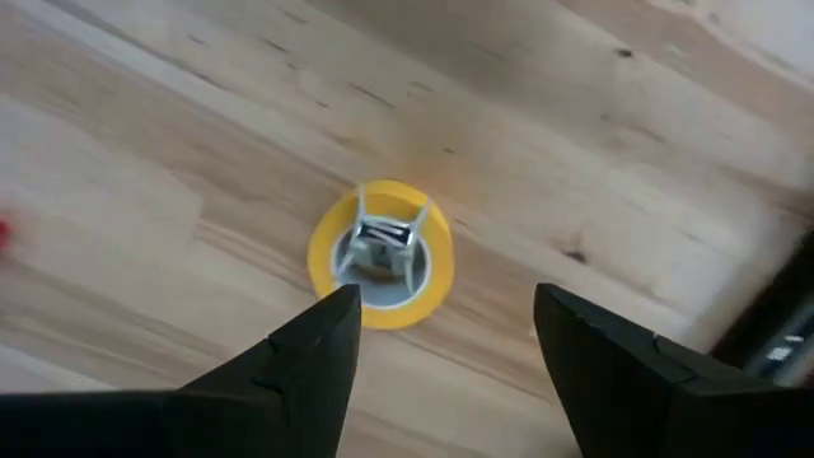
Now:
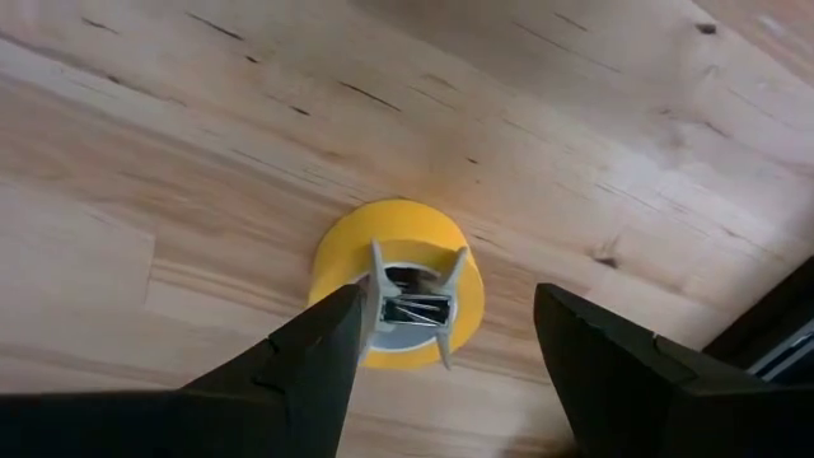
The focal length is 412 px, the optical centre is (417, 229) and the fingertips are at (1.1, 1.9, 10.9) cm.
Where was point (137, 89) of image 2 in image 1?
[215, 85]
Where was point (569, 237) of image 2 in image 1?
[538, 228]
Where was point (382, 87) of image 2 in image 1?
[381, 89]
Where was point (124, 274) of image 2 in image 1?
[175, 230]
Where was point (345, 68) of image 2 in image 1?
[356, 74]
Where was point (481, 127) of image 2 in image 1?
[456, 124]
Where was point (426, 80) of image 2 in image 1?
[415, 87]
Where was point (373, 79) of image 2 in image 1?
[374, 83]
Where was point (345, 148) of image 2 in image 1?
[353, 135]
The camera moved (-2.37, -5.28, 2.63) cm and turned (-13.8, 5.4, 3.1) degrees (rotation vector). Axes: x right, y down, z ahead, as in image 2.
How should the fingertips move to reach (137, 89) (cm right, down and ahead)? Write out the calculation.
In image 1: (215, 85)
Lens distortion: small
Corrected for the turn = (215, 85) rotated by (13.8, -5.4, -3.1) degrees = (122, -37)
Parallax in y = -37 - 89 = -126 px
Pixels from centre = -37 - 229 = -266 px
Depth = (focal length × move down - pixels from centre × move ahead) / parallax = (412 × (-5.28) - (-266) × 2.63) / (-126) = (-2175.36 - (-699.58)) / (-126) = -1475.78 / (-126) = 11.7 cm
Right of the camera = (x - centre x) × depth / focal length = (137 - 417) × 11.7 / 412 = -8.0 cm
Down from the camera = (y - centre y) × depth / focal length = (89 - 229) × 11.7 / 412 = -4.0 cm
Offset = (right, down, depth) - fingertips = (-8.0, -4.0, 11.7) - (1.1, 1.9, 10.9) = (-9.1, -5.9, 0.8) cm
Between the fingers? no
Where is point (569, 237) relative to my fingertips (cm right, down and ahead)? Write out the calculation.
In image 1: (538, 228)
Lens distortion: small
Corrected for the turn = (538, 228) rotated by (13.8, -5.4, -3.1) degrees = (497, 122)
Parallax in y = 122 - 237 = -115 px
Pixels from centre = 122 - 229 = -107 px
Depth = (focal length × move down - pixels from centre × move ahead) / parallax = (412 × (-5.28) - (-107) × 2.63) / (-115) = (-2175.36 - (-281.41)) / (-115) = -1893.95 / (-115) = 16.5 cm
Right of the camera = (x - centre x) × depth / focal length = (569 - 417) × 16.5 / 412 = 6.1 cm
Down from the camera = (y - centre y) × depth / focal length = (237 - 229) × 16.5 / 412 = 0.3 cm
Offset = (right, down, depth) - fingertips = (6.1, 0.3, 16.5) - (1.1, 1.9, 10.9) = (5.0, -1.6, 5.6) cm
Between the fingers? no
